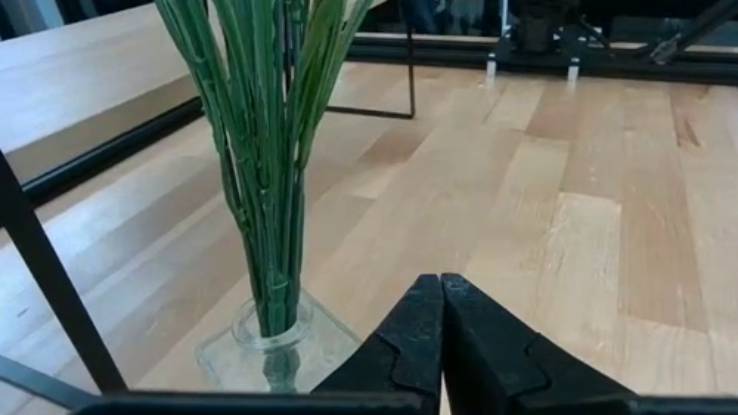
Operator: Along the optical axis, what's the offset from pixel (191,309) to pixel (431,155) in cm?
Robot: 15 centimeters
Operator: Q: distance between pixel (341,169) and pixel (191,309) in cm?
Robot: 20 centimeters
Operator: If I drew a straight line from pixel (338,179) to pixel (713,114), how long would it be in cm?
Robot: 41 centimeters
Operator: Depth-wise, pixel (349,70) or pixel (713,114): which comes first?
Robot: pixel (713,114)
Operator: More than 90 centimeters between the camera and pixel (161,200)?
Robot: no
